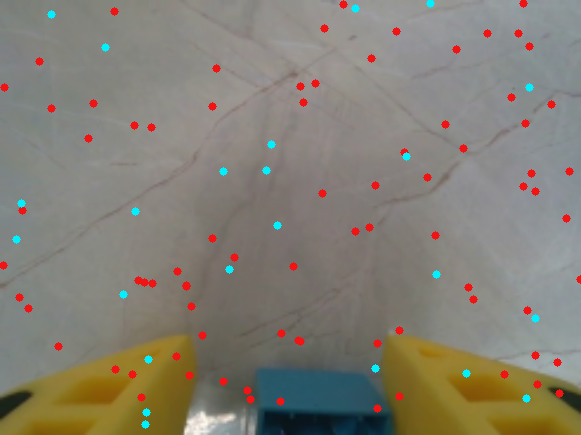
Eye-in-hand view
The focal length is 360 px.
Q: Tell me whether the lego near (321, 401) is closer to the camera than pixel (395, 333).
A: yes
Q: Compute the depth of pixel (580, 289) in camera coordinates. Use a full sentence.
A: The image puts pixel (580, 289) at a depth of 11.4 cm.
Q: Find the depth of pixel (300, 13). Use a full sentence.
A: Pixel (300, 13) sits 9.9 cm from the camera.
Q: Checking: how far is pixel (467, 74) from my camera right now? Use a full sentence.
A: The range from the camera to pixel (467, 74) is 10.6 cm.
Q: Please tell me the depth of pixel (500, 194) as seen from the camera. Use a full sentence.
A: As far as I can tell, pixel (500, 194) is 10.9 cm from the camera.
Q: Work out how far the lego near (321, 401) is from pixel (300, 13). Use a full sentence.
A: The vector from the lego near (321, 401) to pixel (300, 13) has a length of 10.2 cm.
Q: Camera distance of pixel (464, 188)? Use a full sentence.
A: Along the camera's viewing axis, pixel (464, 188) is 10.7 cm out.
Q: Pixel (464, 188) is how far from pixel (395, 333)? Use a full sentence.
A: As the crow flies, pixel (395, 333) to pixel (464, 188) is 4.8 cm.
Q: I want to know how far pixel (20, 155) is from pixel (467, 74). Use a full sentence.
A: Pixel (20, 155) and pixel (467, 74) sit about 12.8 cm from each other.
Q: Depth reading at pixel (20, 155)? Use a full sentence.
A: In this image, the depth of pixel (20, 155) is roughly 9.2 cm.
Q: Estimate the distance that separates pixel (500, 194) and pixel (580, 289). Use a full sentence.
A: The real-world distance between pixel (500, 194) and pixel (580, 289) is approximately 4.2 cm.
